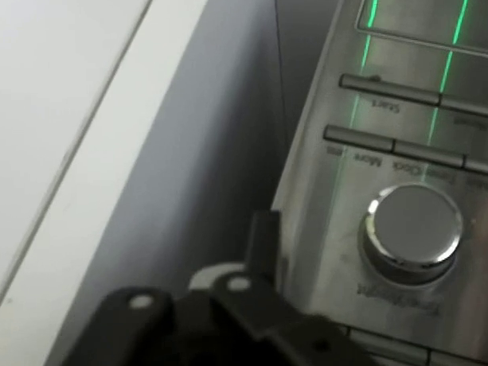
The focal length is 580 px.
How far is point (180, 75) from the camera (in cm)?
19.6
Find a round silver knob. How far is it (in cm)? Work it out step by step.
Pixel: (413, 225)
Endpoints: (393, 281), (427, 185)
Size in the image = √((427 - 393)² + (281 - 185)²) = 102 px
True size ≈ 3.0 cm
Distance = focal length × true size / size in the image = 580 × 3.0 / 102 = 17.1 cm
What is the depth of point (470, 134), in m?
0.194
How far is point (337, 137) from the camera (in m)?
0.194
